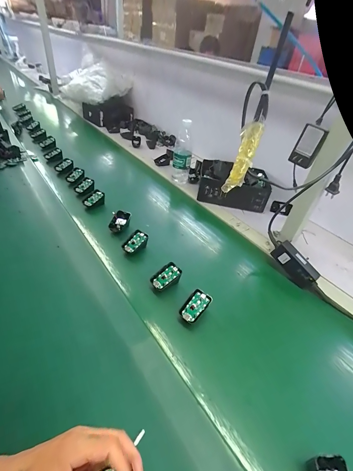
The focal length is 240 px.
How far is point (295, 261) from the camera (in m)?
0.587
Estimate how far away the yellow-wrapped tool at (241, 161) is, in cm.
24.5
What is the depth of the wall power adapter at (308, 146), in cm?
52.0
